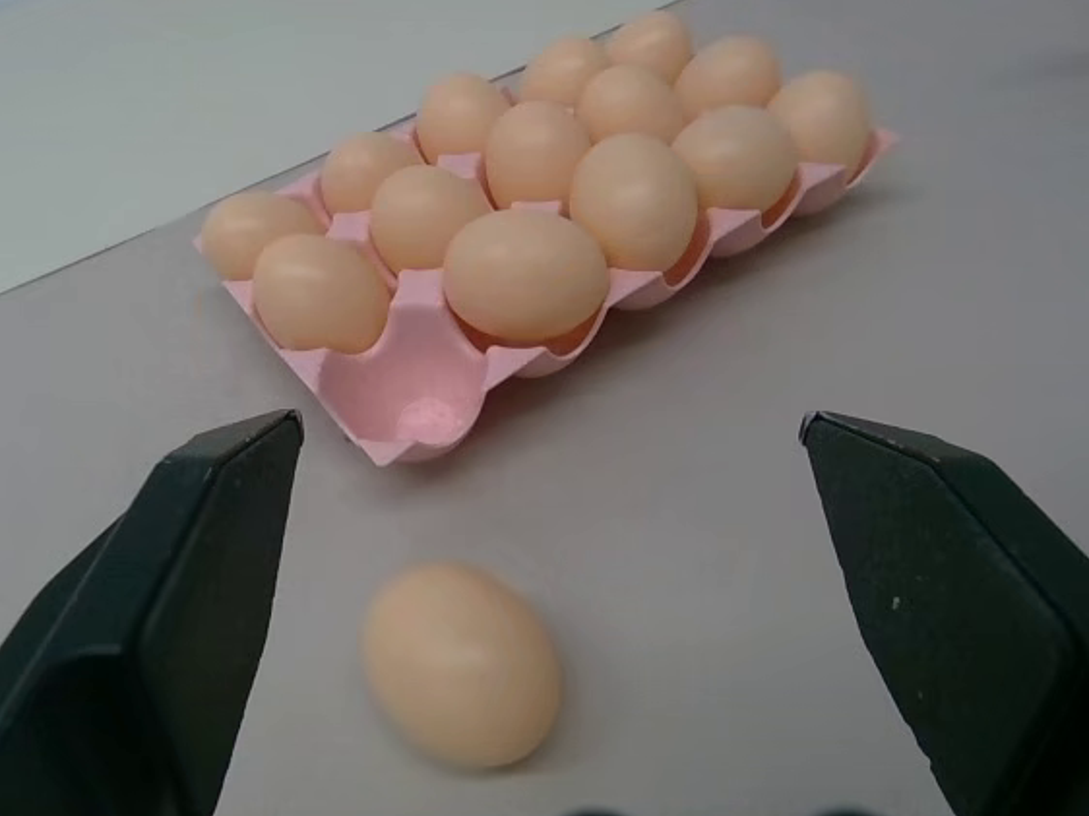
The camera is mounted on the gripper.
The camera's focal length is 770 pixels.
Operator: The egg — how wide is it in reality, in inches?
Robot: Approximately 1.5 inches
